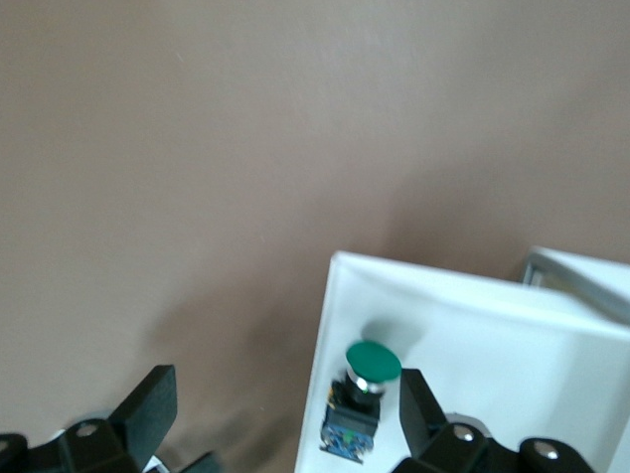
Q1. Estimate how far from the lens pixel (x=288, y=57) is. In mm, please.
A1. 309

Q2. Pixel (x=590, y=354) and pixel (x=414, y=120): which one is nearer to the camera?
A2. pixel (x=590, y=354)

Q3. What distance is pixel (x=440, y=168) from the camera at? In mm, please.
A3. 316

Q4. What depth does the camera see pixel (x=279, y=221) at? In mm, please.
A4. 340

Q5. What's the distance from my viewpoint to pixel (x=59, y=376)? In mm, please.
A5. 401

Q6. please estimate depth for pixel (x=228, y=374)
In mm, please.
A6. 381

